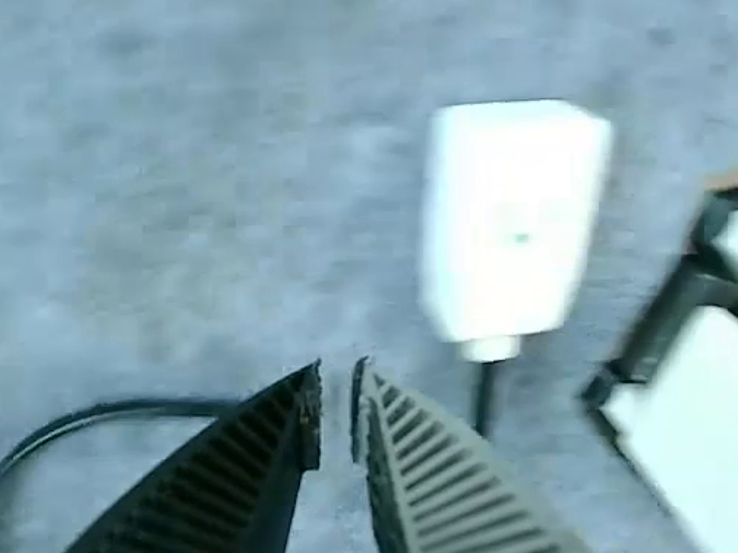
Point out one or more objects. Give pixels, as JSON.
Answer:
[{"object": "white socket block", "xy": [516, 221]}]

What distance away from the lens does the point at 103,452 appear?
0.555 feet

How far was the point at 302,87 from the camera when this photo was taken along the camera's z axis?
0.140 meters

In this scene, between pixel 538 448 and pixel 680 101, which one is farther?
pixel 538 448

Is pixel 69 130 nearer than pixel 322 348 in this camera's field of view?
Yes

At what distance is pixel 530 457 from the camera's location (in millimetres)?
197

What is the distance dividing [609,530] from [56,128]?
197 millimetres

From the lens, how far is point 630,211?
0.166 meters

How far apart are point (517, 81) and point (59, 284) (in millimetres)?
112

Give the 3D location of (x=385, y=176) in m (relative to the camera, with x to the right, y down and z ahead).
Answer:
(0.004, -0.023, 0.152)

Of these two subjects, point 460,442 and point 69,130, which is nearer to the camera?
point 460,442

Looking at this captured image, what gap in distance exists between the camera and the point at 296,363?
0.554 feet

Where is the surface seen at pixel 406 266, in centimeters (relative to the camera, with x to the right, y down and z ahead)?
(0.9, -0.2, 16.3)

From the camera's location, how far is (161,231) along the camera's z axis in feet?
0.484

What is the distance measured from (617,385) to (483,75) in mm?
99

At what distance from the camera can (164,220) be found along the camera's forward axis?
14.6 cm

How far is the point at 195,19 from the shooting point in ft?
0.429
